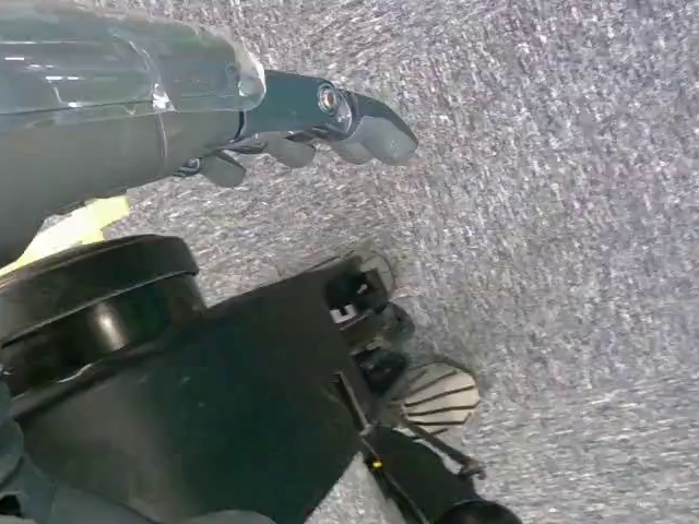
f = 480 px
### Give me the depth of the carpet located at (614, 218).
44.1 cm.

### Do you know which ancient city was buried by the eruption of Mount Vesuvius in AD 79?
Pompeii was buried by that eruption, along with nearby towns such as Herculaneum.

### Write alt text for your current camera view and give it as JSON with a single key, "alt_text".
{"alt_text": "A dark robotic hand and black mechanical equipment above a speckled grey carpet"}

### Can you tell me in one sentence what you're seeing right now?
I'm looking at a speckled grey carpet, with a dark robotic hand at the upper left and a black piece of equipment with a flat panel and mechanical parts at the lower left.

